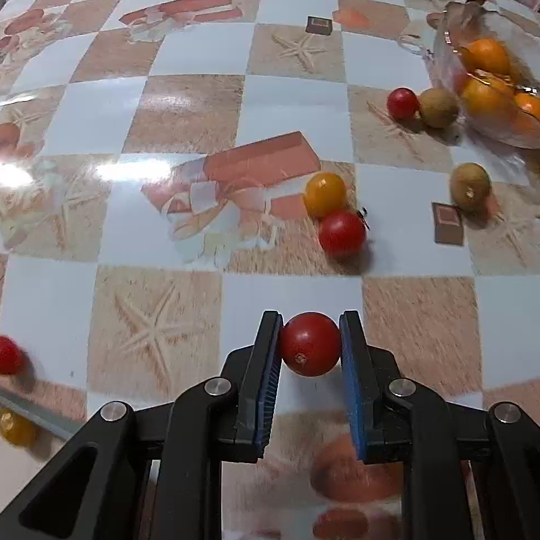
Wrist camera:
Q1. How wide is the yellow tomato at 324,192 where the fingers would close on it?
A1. 2.1 cm.

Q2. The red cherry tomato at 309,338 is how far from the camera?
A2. 10.2 cm.

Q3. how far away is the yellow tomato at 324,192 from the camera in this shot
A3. 16.0 cm.

